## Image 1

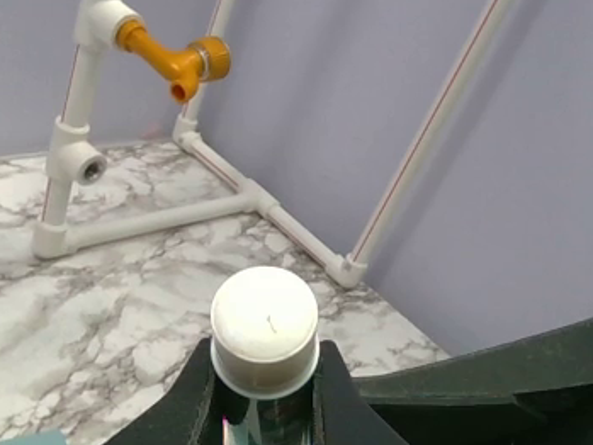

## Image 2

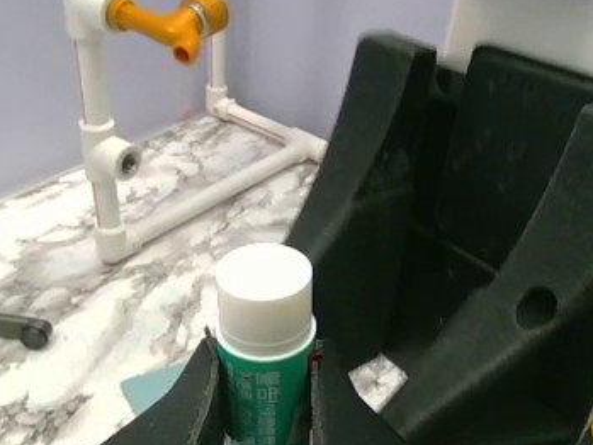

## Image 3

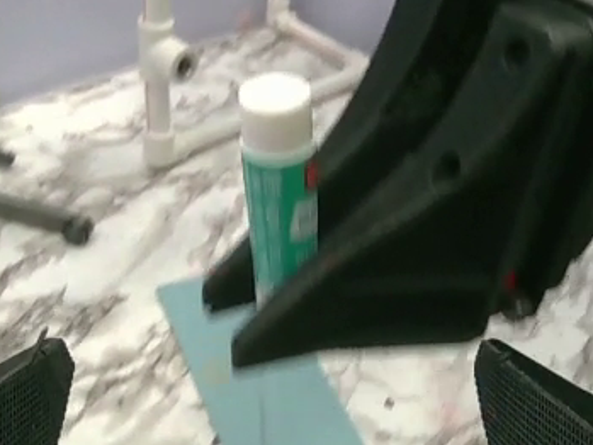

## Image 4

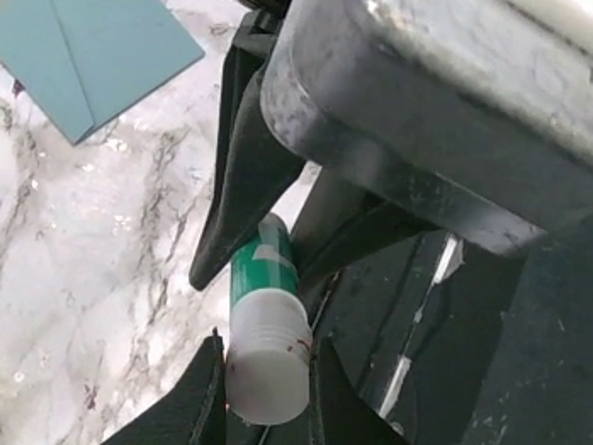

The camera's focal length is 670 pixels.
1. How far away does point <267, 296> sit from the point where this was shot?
The depth is 0.162 meters.
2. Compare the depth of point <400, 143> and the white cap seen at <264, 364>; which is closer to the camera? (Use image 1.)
The closer one is the white cap seen at <264, 364>.
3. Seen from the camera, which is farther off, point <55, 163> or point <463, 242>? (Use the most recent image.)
Point <463, 242> is farther.
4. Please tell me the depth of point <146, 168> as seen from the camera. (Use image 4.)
0.432 meters from the camera.
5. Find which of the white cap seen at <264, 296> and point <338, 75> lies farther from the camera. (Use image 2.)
Point <338, 75> is further away.
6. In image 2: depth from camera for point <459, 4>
I'd estimate 0.182 meters.
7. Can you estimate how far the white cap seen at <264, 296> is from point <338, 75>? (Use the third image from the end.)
Just about 0.938 meters.
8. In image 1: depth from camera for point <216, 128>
Close to 1.185 meters.
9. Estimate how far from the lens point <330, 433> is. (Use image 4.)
Around 0.090 meters.
